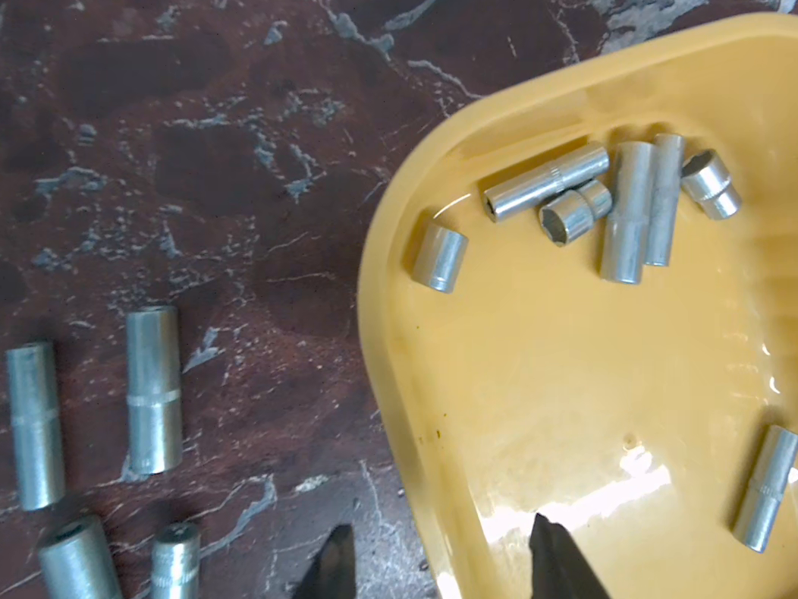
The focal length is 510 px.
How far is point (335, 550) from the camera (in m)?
0.09
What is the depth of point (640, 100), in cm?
17.9
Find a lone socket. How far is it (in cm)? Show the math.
Pixel: (769, 489)
Endpoints: (746, 545), (786, 430)
Size in the image = √((786 - 746)² + (545 - 430)²) = 122 px
Real size ≈ 4.5 cm
Distance from the camera = focal length × real size / size in the image = 510 × 4.5 / 122 = 18.8 cm
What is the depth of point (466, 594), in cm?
12.5
